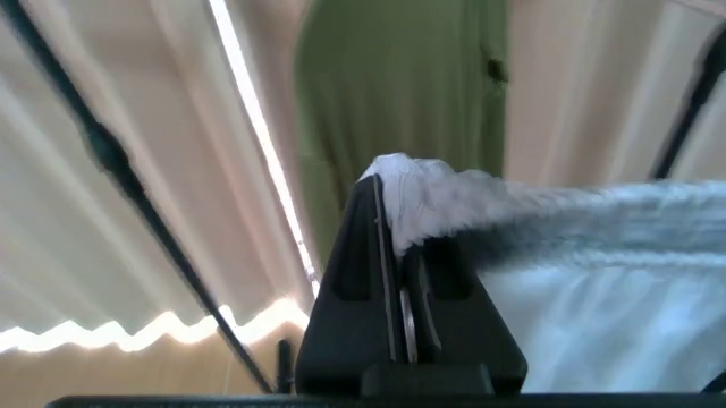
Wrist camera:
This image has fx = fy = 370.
Q1. Could you work out the distance between point (592, 147) and point (53, 247)? Report lengths in inches. A rough figure will do. Number only.
A1. 47

Q2. Could you work out the distance between point (295, 336) and point (32, 271)? Report lengths in inches. A rough figure will do. Number only.
A2. 26

Q3. Could you work out the distance between point (44, 332) and point (119, 53)? Report lengths in inches. A rough figure will do. Number only.
A3. 37

Q4. In this picture, how far from the camera is point (44, 332)? Report lengths in inches. A rough figure will do. Number only.
A4. 41

Q5. Depth to point (119, 53), please. Report lengths in inches. A rough figure will do. Number only.
A5. 22

Q6. Does point (592, 147) sit beyond the 53 in mark from the camera? Reply YES or NO.
A6. NO.

